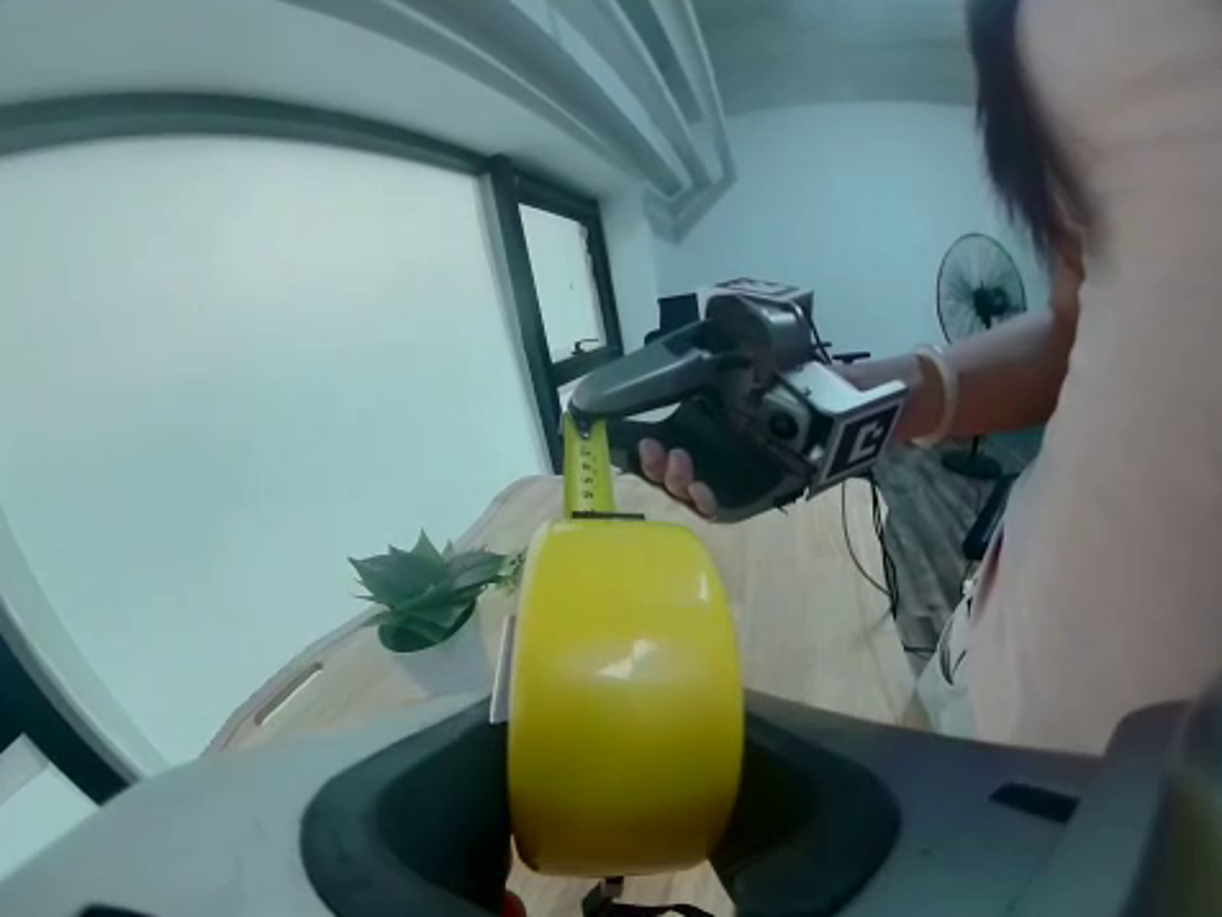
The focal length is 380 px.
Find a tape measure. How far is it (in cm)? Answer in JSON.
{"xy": [625, 692], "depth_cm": 6.6}
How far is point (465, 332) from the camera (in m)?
1.176
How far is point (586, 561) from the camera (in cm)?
8.3
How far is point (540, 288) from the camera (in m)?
1.484
